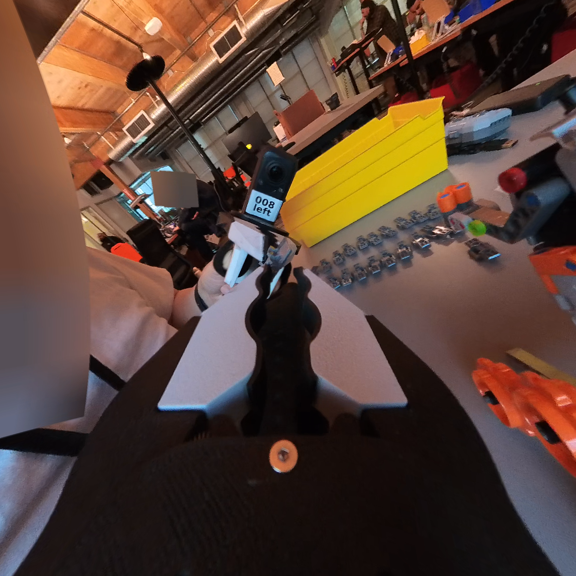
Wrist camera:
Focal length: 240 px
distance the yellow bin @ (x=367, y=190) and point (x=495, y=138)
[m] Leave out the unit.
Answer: 0.207
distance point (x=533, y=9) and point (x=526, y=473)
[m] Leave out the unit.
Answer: 2.772
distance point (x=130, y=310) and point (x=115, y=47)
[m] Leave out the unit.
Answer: 6.235
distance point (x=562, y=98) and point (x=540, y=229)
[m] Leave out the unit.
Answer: 0.049
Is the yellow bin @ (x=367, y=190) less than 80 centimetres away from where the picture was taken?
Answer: Yep
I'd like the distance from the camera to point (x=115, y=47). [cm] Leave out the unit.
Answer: 411.6
